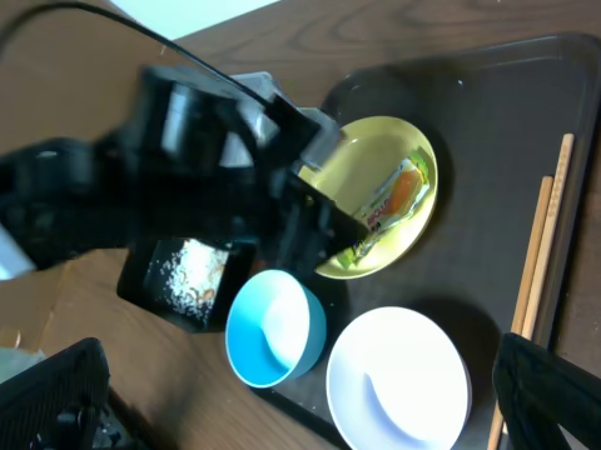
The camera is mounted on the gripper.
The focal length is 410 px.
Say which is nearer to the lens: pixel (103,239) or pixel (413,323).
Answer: pixel (103,239)
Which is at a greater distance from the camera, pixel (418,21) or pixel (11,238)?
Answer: pixel (418,21)
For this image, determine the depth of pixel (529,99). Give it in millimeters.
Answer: approximately 364mm
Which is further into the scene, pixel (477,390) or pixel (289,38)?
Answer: pixel (289,38)
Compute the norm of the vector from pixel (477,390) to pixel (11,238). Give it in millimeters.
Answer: approximately 349mm
